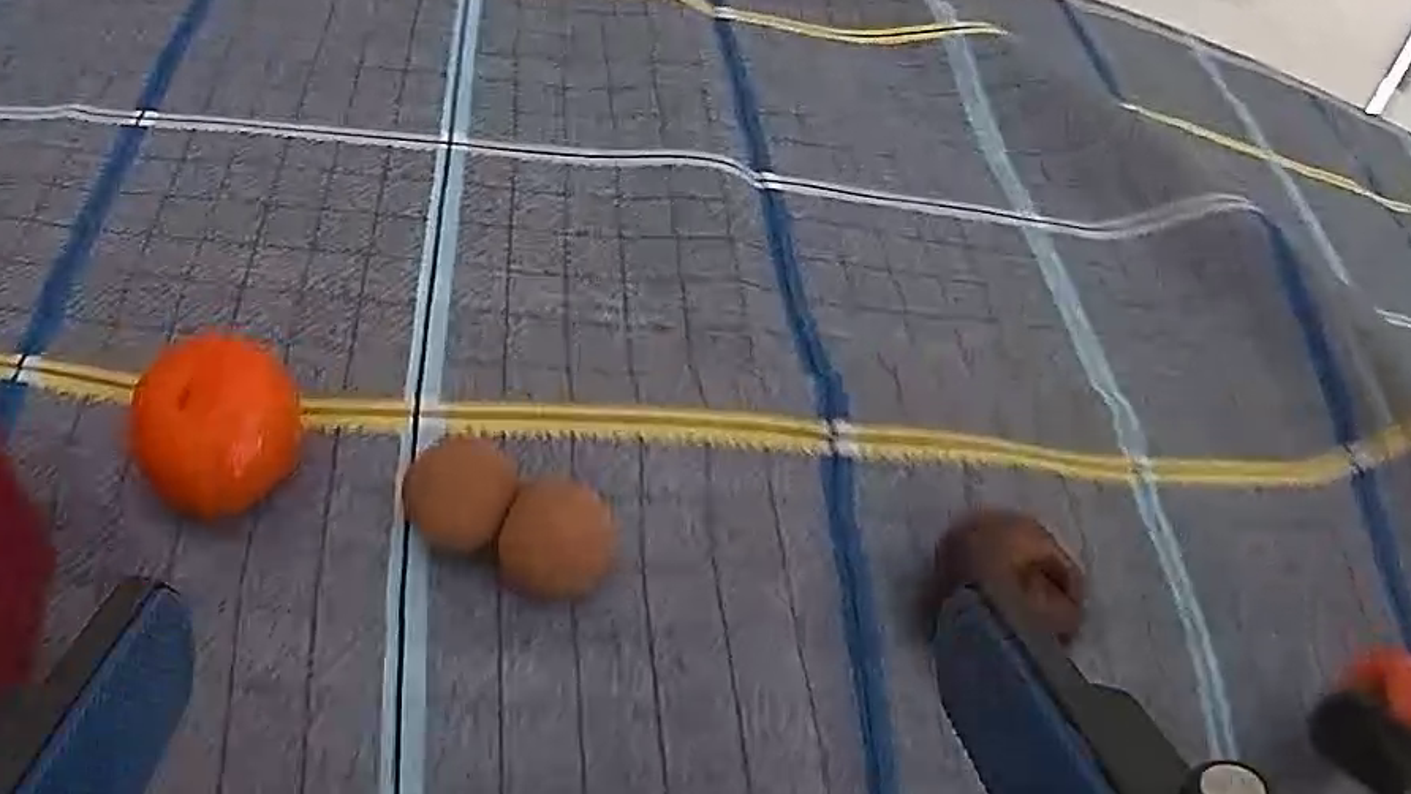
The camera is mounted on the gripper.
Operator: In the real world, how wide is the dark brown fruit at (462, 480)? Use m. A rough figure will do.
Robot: approximately 0.02 m
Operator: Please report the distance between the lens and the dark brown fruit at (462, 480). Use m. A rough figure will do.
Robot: approximately 0.20 m
